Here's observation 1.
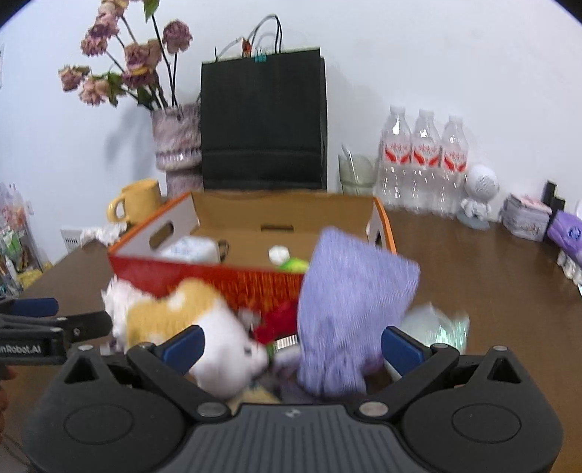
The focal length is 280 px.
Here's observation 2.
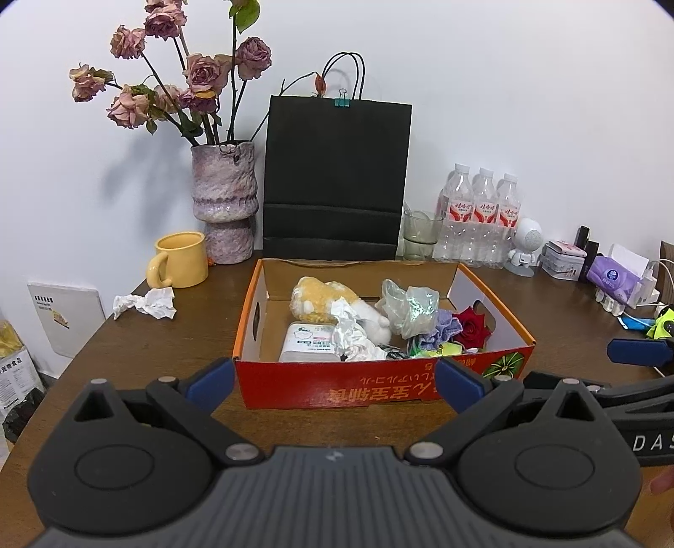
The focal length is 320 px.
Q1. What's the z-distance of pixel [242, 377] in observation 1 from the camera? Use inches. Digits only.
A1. 7.2

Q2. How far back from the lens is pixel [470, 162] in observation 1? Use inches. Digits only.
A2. 20.1

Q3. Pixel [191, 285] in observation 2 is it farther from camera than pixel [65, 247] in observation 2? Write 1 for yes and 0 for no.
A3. 0

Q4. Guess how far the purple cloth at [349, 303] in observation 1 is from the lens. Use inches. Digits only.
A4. 7.9

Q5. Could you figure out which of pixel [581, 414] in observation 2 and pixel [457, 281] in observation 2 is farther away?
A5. pixel [457, 281] in observation 2

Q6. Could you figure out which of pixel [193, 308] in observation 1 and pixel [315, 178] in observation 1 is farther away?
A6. pixel [315, 178] in observation 1

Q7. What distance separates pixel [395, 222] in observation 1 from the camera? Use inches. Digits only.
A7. 20.3

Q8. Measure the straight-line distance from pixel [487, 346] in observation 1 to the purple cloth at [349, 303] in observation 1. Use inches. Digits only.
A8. 7.1

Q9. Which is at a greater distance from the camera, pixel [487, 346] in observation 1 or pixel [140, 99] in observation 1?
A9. pixel [140, 99] in observation 1

